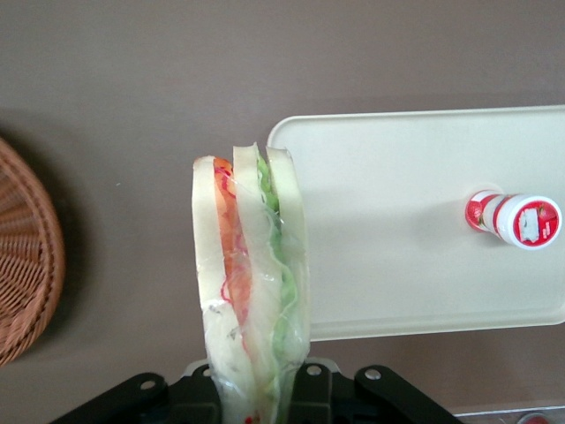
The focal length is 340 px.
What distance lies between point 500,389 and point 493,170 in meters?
0.29

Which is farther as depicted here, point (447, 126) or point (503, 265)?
point (503, 265)

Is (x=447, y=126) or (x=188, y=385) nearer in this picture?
(x=188, y=385)

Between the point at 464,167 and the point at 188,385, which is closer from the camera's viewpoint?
the point at 188,385

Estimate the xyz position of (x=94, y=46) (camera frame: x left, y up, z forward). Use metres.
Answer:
(0.204, 0.182, 0.363)

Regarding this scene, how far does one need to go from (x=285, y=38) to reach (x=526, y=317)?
1.464 ft

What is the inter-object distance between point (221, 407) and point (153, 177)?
0.34 metres

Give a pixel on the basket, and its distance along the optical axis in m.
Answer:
(27, 264), 0.382 m

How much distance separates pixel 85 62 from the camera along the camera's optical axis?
0.36 metres

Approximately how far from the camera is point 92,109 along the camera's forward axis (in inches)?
14.69

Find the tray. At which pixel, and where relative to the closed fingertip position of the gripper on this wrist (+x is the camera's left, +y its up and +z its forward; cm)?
(396, 246), offset (-14.5, 1.7, 24.3)

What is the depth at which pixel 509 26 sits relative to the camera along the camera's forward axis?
1.223 ft

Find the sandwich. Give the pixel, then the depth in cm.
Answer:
(251,291), 11.9 cm

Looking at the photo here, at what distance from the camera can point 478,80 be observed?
1.249 ft

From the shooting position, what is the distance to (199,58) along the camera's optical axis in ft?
1.21

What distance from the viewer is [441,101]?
1.257ft

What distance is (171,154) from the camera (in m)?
0.38

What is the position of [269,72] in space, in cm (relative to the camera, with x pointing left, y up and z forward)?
(1.7, 15.7, 37.3)

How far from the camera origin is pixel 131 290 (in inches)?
16.03

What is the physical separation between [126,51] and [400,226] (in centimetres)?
36.1
